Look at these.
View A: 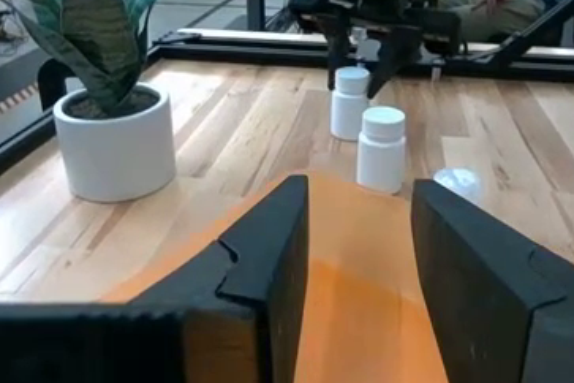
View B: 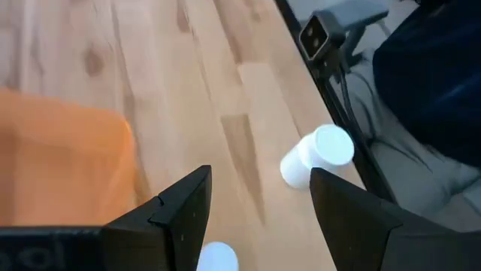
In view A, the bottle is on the right.
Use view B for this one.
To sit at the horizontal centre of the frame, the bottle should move left.
